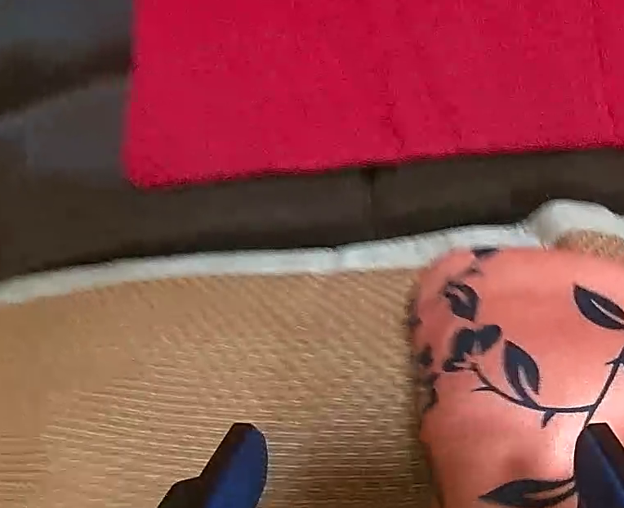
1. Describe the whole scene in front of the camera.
A tan woven surface with a pale edge fills the lower part of the view, and a coral-coloured item with a dark leaf pattern rests on it at the right. Beyond the edge is a dark brown or black surface with a bright red cloth-like piece over it. The tips of the gripper's dark blue fingers show at the bottom.
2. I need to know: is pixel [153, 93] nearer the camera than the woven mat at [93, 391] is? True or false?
false
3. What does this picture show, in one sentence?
It shows a gripper's view of a leaf-patterned coral item on a tan woven surface, with a red cloth-like piece on a dark surface behind it.
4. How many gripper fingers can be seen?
Two gripper fingers can be seen.
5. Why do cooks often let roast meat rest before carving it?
Resting helps the meat hold on to its juices when it is cut.
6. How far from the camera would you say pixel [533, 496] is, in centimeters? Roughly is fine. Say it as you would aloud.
fifteen centimetres
